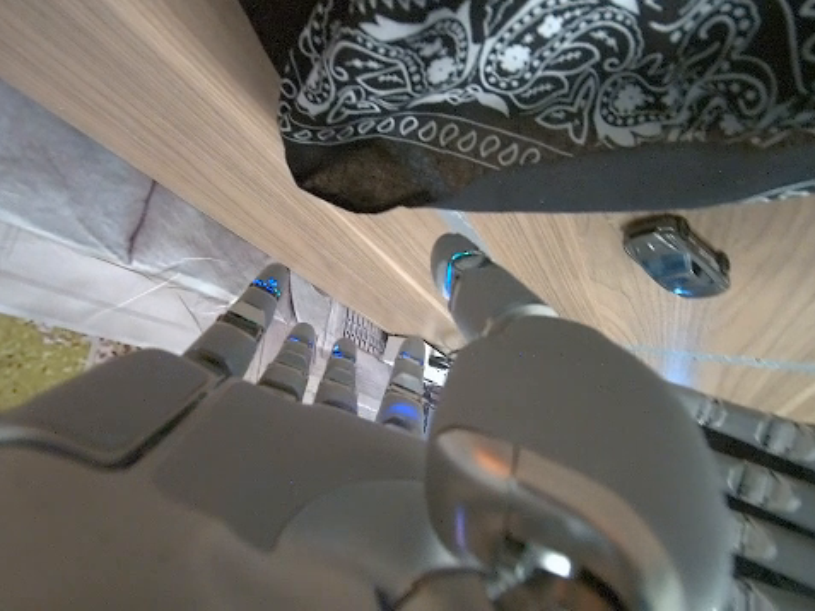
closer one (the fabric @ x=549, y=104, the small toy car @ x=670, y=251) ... the fabric
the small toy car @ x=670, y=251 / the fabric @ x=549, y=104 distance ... 12 centimeters
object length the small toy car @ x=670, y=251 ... 7 centimeters
